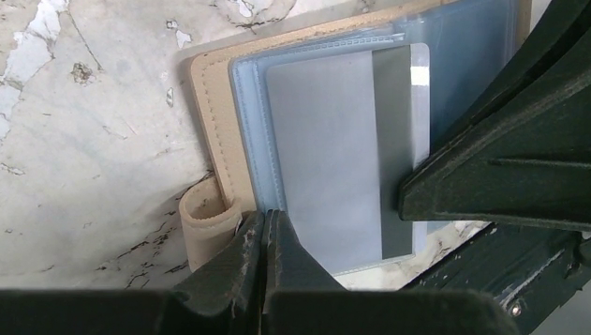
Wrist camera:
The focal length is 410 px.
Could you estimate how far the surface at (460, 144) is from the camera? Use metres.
~0.140 m
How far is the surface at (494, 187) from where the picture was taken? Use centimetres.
~14.5 cm
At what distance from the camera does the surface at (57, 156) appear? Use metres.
~0.112 m
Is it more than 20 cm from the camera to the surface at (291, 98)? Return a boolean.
false
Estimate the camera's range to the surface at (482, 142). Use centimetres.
~13.4 cm
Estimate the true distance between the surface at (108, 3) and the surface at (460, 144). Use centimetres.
~11.8 cm
